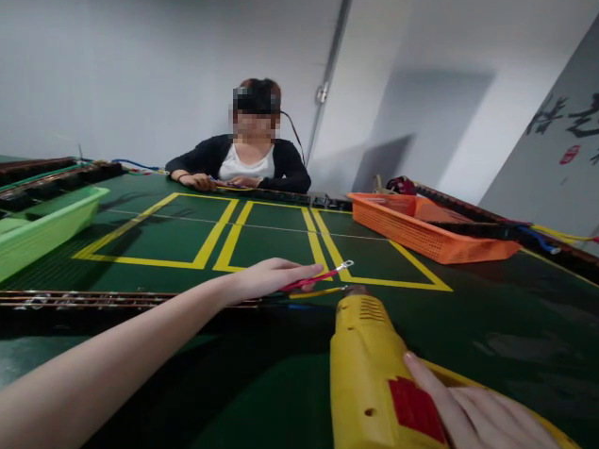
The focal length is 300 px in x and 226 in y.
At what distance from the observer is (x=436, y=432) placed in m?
0.167

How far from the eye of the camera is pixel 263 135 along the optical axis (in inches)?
49.96

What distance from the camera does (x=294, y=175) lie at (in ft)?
4.273

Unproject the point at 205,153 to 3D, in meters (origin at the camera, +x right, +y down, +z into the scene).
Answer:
(-0.382, -0.379, 1.242)

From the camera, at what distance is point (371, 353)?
0.767ft

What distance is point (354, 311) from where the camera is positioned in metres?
0.303

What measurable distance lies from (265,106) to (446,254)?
1.009 m

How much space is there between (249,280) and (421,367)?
0.177 meters

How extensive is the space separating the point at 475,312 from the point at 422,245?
252 mm

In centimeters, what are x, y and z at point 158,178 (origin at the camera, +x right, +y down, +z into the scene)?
(-58.6, -25.2, 125.4)

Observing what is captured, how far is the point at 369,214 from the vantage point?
816 mm

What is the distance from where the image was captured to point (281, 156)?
1317 millimetres

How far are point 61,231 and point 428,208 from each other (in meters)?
0.922

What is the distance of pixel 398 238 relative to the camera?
2.388ft

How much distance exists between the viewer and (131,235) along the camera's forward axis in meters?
0.557

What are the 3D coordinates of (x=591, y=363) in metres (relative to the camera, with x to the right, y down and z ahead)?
(0.350, 0.223, 0.365)
